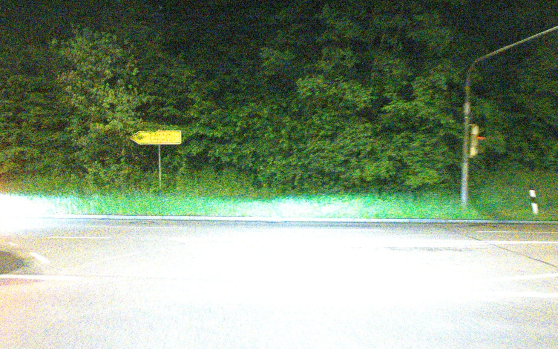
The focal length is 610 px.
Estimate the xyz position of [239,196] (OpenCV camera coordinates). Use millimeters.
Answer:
(-1512, 803, 23345)

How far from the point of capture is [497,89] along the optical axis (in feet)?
87.9

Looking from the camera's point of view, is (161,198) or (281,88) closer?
(161,198)

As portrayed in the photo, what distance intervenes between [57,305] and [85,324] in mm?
1174

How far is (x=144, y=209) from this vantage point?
22780mm

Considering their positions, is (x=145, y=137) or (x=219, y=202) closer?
(x=219, y=202)

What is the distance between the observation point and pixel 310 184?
80.4 ft

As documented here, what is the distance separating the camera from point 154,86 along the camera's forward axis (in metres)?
24.9

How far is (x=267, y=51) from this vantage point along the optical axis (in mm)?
23367

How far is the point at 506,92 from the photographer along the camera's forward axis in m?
27.5

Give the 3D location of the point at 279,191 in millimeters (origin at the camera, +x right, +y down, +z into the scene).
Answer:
(4, 671, 24939)

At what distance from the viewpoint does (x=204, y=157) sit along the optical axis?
26589mm

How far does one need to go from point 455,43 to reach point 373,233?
33.0 feet

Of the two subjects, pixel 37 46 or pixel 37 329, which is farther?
pixel 37 46

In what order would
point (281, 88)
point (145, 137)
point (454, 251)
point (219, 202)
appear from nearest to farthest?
point (454, 251) → point (219, 202) → point (145, 137) → point (281, 88)

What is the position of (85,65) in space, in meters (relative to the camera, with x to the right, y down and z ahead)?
(-7.17, -3.87, 22.92)

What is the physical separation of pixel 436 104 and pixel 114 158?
13225mm

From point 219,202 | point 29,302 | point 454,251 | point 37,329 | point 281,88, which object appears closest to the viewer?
point 37,329

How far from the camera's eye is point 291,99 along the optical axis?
25.7 meters

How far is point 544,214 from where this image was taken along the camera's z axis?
23.4m

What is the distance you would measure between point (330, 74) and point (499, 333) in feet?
62.6

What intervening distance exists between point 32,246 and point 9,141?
13.8 meters

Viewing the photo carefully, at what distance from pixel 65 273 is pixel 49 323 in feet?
11.8
